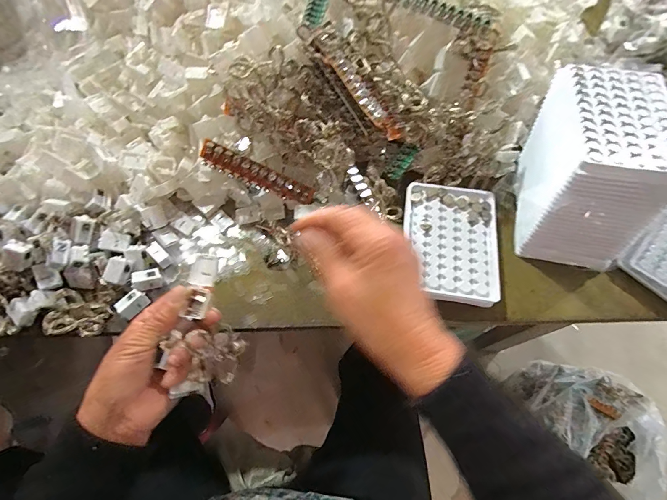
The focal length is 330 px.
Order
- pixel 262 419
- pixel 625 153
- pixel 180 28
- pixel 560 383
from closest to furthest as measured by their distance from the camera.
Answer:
pixel 625 153 → pixel 180 28 → pixel 560 383 → pixel 262 419

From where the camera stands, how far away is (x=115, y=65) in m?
0.39

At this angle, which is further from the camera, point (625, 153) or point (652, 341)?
point (652, 341)

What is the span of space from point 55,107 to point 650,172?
0.60 m

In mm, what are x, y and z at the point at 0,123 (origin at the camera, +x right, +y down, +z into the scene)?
(-403, -152, 403)

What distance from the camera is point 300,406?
3.347 feet

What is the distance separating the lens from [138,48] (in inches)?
15.41

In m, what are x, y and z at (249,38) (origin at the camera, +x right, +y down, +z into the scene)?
(-0.092, -0.230, 0.366)

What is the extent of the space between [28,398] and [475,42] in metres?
1.28

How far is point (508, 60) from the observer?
39.3 cm

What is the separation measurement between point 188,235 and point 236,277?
0.251 ft

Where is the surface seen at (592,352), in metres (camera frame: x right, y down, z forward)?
(0.924, 0.366, 1.195)

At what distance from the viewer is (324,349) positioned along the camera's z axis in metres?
1.04

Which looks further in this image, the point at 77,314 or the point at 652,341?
the point at 652,341

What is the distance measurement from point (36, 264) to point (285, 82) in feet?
1.03

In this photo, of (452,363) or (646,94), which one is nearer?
(452,363)

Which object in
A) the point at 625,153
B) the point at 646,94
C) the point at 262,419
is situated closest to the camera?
the point at 625,153

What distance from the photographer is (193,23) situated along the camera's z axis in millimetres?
370

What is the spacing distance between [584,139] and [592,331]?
1.25 m

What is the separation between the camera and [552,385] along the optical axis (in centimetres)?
85.8

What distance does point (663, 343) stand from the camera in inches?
42.48

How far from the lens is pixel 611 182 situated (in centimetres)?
27.9

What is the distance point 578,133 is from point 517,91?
144mm
